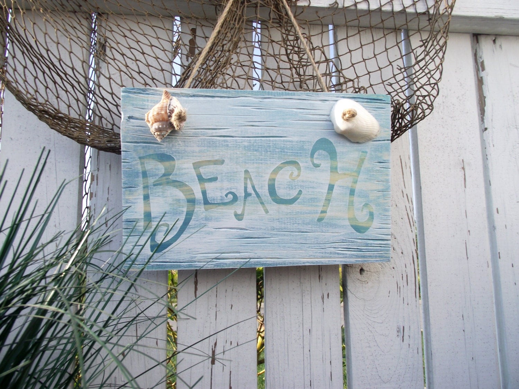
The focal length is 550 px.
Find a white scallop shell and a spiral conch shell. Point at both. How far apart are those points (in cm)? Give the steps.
White scallop shell: pixel (354, 121), depth ~ 81.3 cm
Spiral conch shell: pixel (165, 117), depth ~ 76.5 cm
Difference in the image plane ~ 26.9 cm
Depth difference = 81.3 - 76.5 = 4.8 cm
Straight-line distance = sqrt(difference in the image plane**2 + depth difference**2) = sqrt(26.9**2 + 4.8**2) = 27.3 cm
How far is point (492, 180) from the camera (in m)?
0.980
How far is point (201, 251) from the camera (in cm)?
80.1
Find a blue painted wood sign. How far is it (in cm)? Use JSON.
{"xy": [254, 181], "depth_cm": 81.6}
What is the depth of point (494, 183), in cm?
98.0
